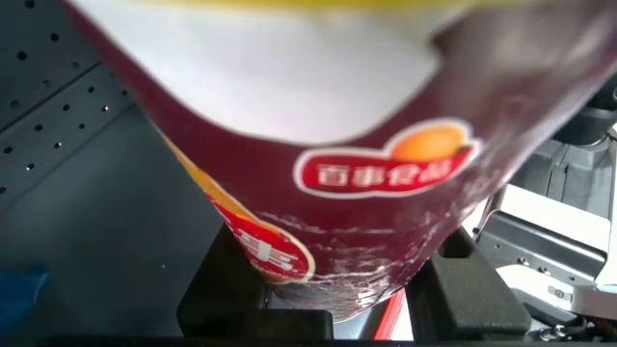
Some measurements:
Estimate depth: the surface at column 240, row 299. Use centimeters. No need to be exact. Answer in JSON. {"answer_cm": 7}
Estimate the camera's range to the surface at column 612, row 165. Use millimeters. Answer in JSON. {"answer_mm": 465}
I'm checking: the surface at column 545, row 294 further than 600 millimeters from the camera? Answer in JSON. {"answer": false}
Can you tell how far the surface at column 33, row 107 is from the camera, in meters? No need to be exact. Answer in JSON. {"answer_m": 0.24}
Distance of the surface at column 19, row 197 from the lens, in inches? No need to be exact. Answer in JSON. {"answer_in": 10}
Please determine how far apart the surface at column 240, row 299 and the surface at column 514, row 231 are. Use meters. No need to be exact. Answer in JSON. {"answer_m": 0.47}
